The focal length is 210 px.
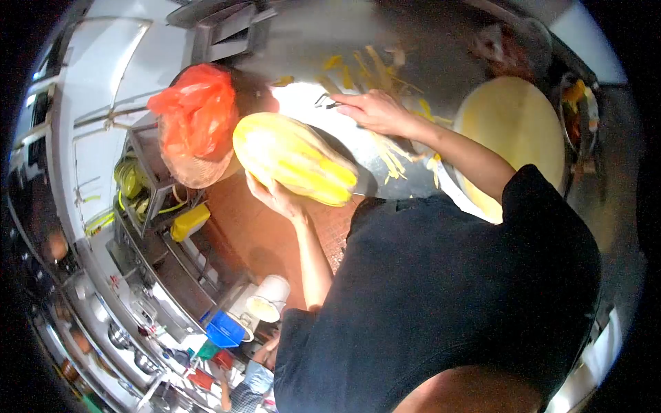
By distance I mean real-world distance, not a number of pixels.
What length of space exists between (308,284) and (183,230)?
1800mm

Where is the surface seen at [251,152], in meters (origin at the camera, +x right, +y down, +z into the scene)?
(-0.163, -0.110, 0.407)

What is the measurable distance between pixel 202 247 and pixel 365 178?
2.37 m

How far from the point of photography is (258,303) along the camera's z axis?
1606mm

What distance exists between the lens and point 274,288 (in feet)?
5.36

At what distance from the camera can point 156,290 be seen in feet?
6.34

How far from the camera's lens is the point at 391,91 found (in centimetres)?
46.5

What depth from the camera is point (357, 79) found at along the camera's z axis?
47.4 centimetres

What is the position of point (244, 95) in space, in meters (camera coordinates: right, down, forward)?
(-0.260, -0.336, 0.547)

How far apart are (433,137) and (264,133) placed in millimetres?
321

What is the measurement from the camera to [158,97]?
0.44 metres

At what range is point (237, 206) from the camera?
1734 millimetres

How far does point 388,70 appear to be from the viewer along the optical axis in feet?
1.47

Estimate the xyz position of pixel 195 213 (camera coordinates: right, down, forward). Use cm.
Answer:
(-127.4, 7.8, 171.3)

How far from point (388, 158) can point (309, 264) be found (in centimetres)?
33.2

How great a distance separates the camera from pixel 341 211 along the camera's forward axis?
159.8cm

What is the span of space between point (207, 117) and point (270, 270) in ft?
5.50

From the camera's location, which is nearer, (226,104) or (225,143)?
(226,104)

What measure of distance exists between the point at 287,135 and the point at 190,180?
1.420ft

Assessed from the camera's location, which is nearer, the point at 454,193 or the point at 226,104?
the point at 226,104
